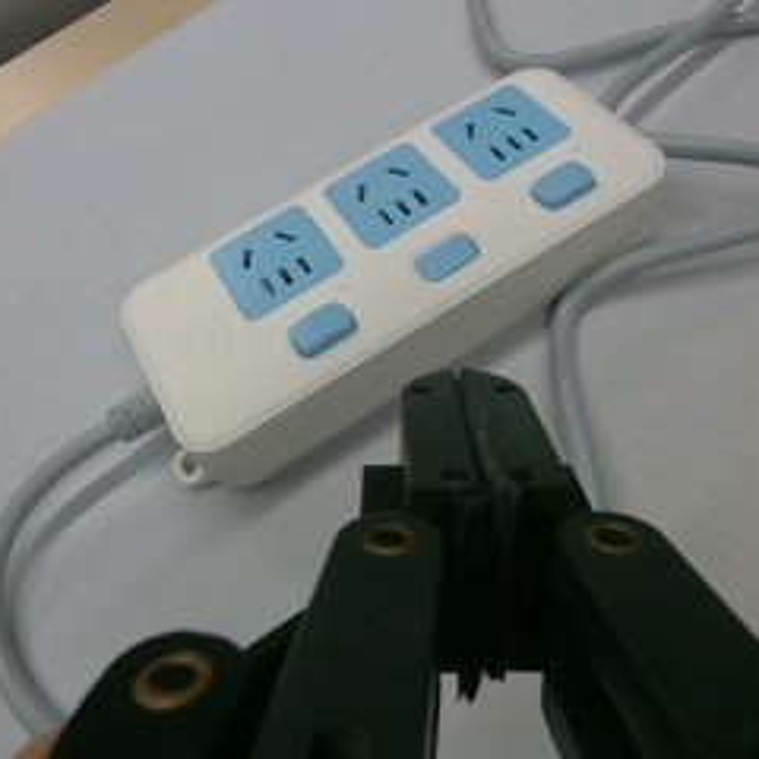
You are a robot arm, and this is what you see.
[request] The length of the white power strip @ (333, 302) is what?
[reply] 16.6 centimetres
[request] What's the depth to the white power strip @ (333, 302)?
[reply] 19.8 centimetres
